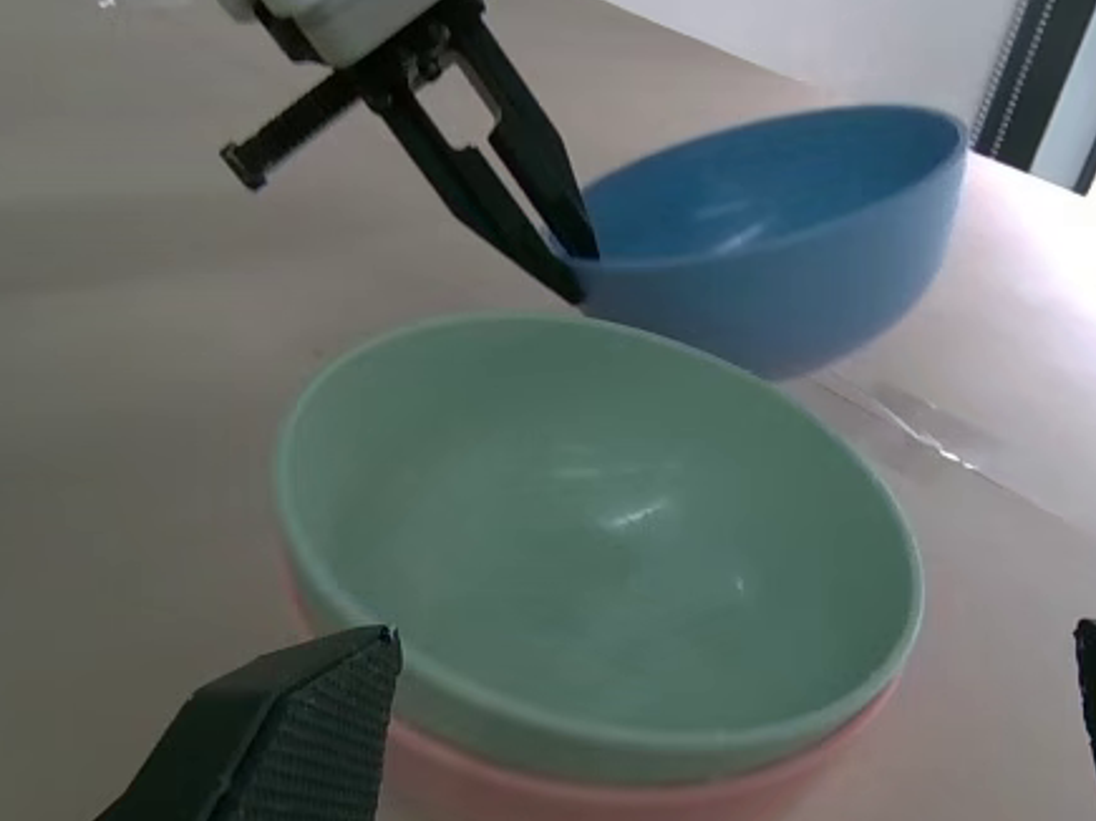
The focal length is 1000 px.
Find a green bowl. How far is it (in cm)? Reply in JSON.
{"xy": [641, 572], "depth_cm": 27.0}
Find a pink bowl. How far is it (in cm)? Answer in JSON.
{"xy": [545, 819], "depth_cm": 19.5}
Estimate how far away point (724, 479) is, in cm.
26.7
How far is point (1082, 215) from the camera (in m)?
0.650
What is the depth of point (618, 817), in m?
0.195
